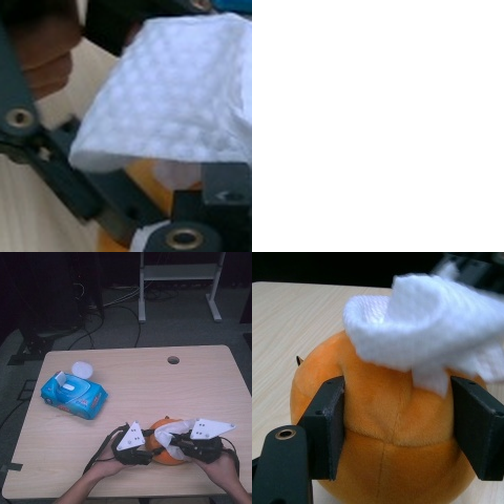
In the comparison between the wipe at (x=221, y=99) and the spot at (x=65, y=65), the closer to the camera is the wipe at (x=221, y=99).
Depth comparison of the spot at (x=58, y=146) and the spot at (x=18, y=3): the farther is the spot at (x=18, y=3).
A string stretched from the wipe at (x=221, y=99) to the spot at (x=58, y=146) would measure 0.045 metres.
In this image, the depth of the spot at (x=186, y=237) is roughly 0.069 metres.
distance from the spot at (x=50, y=201) to the spot at (x=186, y=237) is roughly 0.179 metres
Between the spot at (x=26, y=86) and the spot at (x=50, y=201), the nearer to the camera turns out to be the spot at (x=26, y=86).
The distance of the spot at (x=65, y=65) from the spot at (x=18, y=3) is about 0.032 metres.
The scene depth at the spot at (x=193, y=20) is 0.112 metres.
